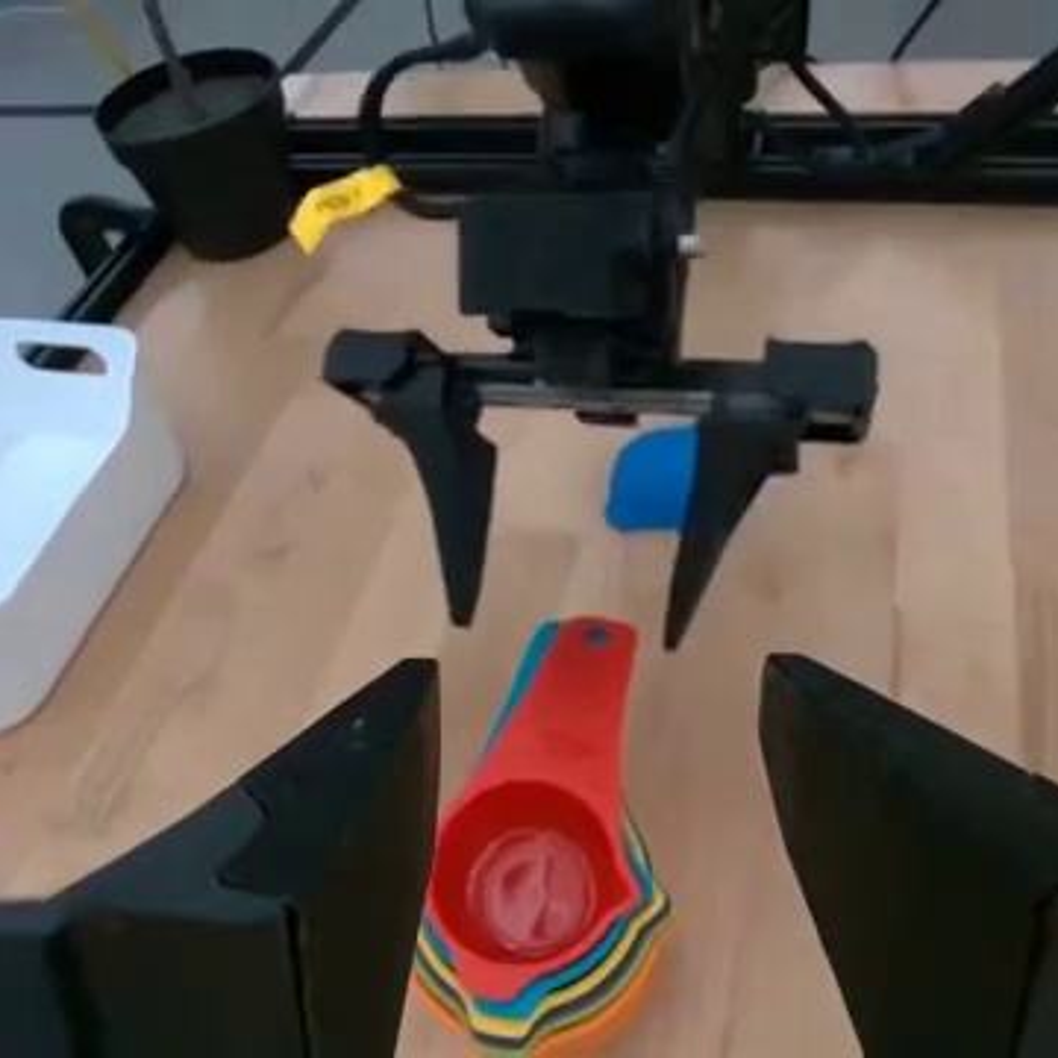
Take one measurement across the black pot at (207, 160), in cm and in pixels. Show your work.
Real size ~ 9.8 cm
Opposite edges: (139, 180), (287, 134)
Size in the image = sqrt((287 - 139)**2 + (180 - 134)**2) = 155 px
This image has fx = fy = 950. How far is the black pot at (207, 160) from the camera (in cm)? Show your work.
Distance from the camera = focal length * real size / size in the image = 950 * 9.8 / 155 = 60.1 cm
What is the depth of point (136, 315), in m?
0.624
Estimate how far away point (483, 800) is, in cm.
29.8
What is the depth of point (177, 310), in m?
0.620
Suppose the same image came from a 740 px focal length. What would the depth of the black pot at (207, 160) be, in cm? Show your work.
Distance from the camera = focal length * real size / size in the image = 740 * 9.8 / 155 = 46.8 cm
